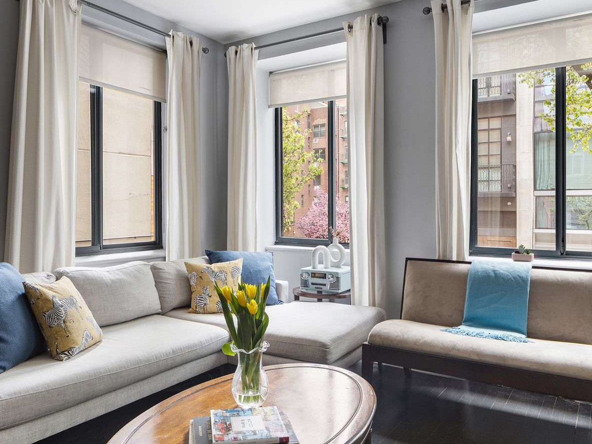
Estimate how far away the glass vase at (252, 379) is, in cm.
164.3
